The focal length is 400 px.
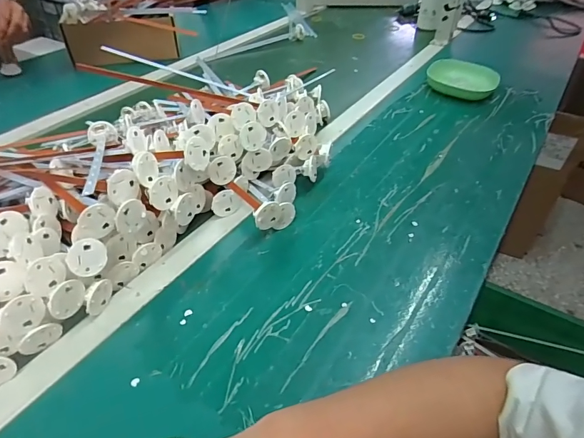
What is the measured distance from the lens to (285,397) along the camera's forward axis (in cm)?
38.1

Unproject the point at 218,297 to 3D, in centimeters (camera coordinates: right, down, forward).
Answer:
(-8.4, 8.8, 45.6)

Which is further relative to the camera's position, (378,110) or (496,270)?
(496,270)

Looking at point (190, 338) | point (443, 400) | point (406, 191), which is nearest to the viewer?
point (443, 400)

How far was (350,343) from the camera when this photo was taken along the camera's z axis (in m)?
0.424

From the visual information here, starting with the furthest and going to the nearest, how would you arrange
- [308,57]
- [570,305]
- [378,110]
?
1. [570,305]
2. [308,57]
3. [378,110]

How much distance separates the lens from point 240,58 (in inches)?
38.92

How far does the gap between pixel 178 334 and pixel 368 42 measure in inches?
36.12

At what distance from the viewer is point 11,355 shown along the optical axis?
37.9cm

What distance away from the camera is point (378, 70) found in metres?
0.910

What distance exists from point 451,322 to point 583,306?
115.1 centimetres

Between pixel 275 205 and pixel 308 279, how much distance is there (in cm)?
9.9

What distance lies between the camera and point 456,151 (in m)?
0.670

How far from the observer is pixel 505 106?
77.9 centimetres

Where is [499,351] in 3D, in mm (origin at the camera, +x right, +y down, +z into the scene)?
(502, 321, 977)

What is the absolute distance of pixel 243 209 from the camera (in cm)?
55.9

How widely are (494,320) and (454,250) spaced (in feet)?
2.057

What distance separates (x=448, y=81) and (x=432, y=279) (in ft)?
1.661

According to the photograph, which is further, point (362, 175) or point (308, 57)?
point (308, 57)

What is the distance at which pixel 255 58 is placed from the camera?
99.4 centimetres

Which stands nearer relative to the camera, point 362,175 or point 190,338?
point 190,338

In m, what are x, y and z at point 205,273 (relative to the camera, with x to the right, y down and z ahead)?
(-0.103, 0.065, 0.481)

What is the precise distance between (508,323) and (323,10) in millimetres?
997
